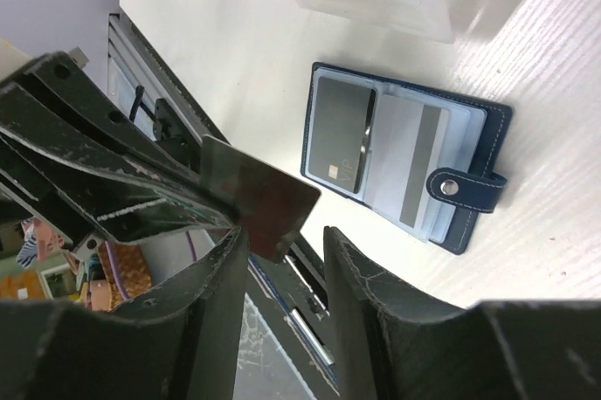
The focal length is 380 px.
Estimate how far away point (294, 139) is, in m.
0.36
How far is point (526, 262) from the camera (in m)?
0.23
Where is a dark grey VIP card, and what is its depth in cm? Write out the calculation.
Location: (345, 100)
Opposite edges: (330, 182), (347, 83)
Span in the image = √((347 - 330)² + (182 - 83)²) = 100 px
Actual span ≈ 8.3 cm
Distance from the camera = focal length · actual span / span in the image = 380 · 8.3 / 100 = 31.5 cm
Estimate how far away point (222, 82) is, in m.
0.43
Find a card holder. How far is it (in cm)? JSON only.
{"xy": [468, 189], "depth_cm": 21.8}
